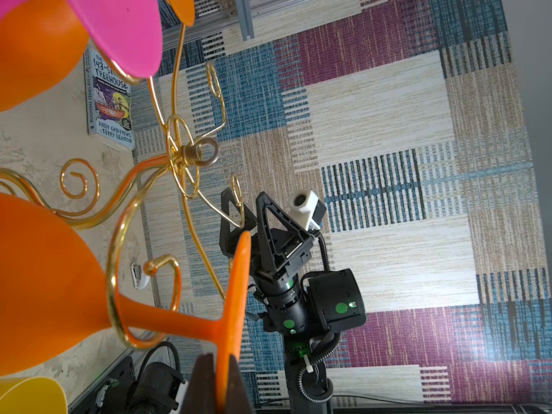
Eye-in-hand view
depth to point (26, 140) ... 15 inches.
depth to point (326, 165) ... 30 inches.
depth to point (22, 403) ... 8 inches.
depth to point (208, 293) ... 31 inches.
depth to point (111, 315) ... 4 inches.
depth to point (378, 234) ... 30 inches.
point (389, 237) depth estimate ... 30 inches.
line length point (26, 140) to point (389, 237) ... 31 inches.
